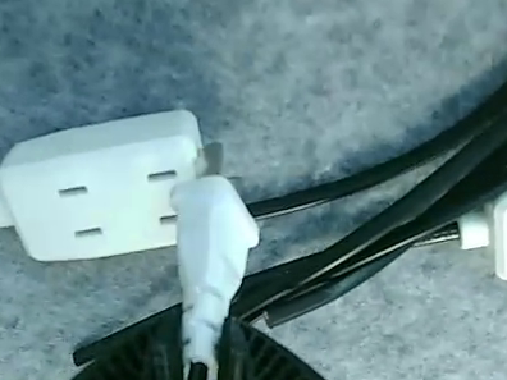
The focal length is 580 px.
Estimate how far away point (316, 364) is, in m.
0.203
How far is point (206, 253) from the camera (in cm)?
12.9
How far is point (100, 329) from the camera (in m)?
0.193
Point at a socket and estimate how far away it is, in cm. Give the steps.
Position in the image: (99, 186)
Edge pixels: (85, 126), (107, 256)
Apparent span = √((107 - 85)² + (256 - 126)²) = 132 px
Actual span ≈ 3.4 cm
Distance = focal length · actual span / apparent span = 580 · 3.4 / 132 = 14.9 cm
